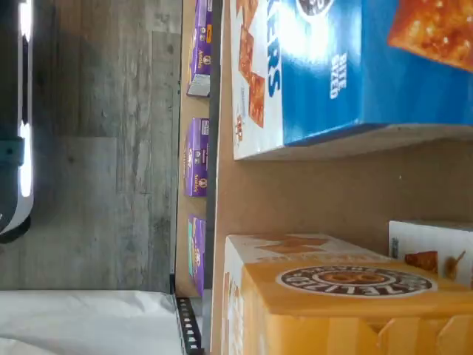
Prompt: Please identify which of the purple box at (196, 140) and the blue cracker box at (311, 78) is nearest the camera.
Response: The blue cracker box is closer.

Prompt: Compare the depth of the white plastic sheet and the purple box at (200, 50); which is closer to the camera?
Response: The purple box is closer.

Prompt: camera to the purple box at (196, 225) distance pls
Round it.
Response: Its depth is about 82 centimeters.

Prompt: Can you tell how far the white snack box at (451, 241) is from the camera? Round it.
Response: I'd estimate 27 centimeters.

